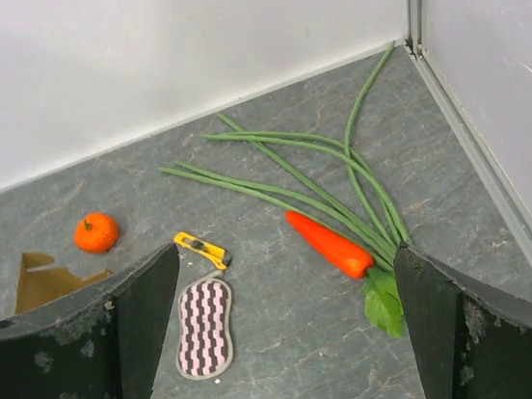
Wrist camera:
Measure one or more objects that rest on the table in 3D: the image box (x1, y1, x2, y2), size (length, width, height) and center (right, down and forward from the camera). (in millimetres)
- green long bean: [204, 134, 410, 242]; [431, 106, 26]; [76, -63, 672] mm

